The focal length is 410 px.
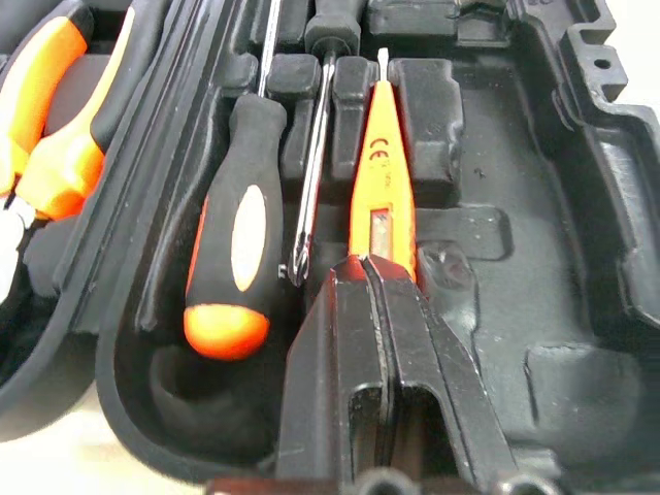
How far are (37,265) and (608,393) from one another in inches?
5.89

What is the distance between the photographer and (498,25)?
0.162 metres

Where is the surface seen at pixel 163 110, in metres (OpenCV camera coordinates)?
(-0.052, -0.043, 0.127)

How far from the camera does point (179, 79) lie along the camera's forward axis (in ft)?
0.439

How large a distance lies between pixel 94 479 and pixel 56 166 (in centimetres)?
8.5

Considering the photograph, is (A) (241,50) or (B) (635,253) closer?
(B) (635,253)

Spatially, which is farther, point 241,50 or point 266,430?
point 241,50

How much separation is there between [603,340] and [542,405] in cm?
2.4

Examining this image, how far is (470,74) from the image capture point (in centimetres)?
15.9

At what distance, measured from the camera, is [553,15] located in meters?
0.151

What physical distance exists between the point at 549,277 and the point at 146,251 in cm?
11.1

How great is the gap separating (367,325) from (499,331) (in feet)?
0.200

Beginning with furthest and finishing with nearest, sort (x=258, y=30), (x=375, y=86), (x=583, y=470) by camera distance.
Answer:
1. (x=258, y=30)
2. (x=375, y=86)
3. (x=583, y=470)

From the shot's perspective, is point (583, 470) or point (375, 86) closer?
point (583, 470)

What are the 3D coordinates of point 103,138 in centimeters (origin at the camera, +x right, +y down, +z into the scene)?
(-6.9, -3.3, 12.4)

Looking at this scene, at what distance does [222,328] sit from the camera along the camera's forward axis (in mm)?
97

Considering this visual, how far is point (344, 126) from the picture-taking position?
0.132 metres

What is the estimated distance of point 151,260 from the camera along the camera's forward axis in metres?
0.105

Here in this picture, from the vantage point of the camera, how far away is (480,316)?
0.113 metres

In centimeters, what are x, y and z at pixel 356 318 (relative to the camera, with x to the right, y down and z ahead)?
(0.4, 1.2, 6.7)

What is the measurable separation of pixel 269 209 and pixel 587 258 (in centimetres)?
9.2

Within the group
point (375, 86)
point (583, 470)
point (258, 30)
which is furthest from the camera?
point (258, 30)

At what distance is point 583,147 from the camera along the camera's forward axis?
0.125 m
